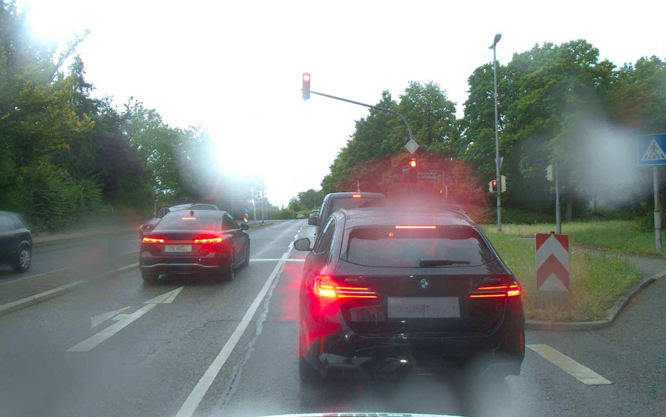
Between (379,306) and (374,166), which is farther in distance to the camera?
(374,166)

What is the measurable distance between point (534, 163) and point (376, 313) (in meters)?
42.8

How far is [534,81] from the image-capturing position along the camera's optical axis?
154 feet

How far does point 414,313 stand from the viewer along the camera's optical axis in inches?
162

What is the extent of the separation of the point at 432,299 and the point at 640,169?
16.9m

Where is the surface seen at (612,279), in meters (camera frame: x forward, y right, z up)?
(9.13, 4.46, -1.15)

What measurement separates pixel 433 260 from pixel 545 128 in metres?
45.4

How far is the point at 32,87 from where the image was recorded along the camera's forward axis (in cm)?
2568

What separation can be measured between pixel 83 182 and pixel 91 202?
1.33 metres

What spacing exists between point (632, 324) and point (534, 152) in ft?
130

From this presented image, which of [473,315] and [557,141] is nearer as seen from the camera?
[473,315]

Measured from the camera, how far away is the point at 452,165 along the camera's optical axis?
57835mm

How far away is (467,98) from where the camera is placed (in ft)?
172

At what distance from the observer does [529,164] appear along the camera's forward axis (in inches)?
1969

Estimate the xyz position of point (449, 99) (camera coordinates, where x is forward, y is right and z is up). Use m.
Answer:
(61.52, 12.19, 11.02)

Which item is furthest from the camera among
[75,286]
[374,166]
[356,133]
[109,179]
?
[356,133]

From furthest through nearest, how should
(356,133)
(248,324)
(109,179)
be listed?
(356,133)
(109,179)
(248,324)

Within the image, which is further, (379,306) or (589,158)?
(589,158)

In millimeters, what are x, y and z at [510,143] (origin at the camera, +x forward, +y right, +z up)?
(48869, 14969, 5095)

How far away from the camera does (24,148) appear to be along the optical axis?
91.5ft

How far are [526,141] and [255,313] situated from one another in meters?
41.6

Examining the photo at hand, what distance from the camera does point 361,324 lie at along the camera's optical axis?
4.15m

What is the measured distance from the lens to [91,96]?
38.7 m
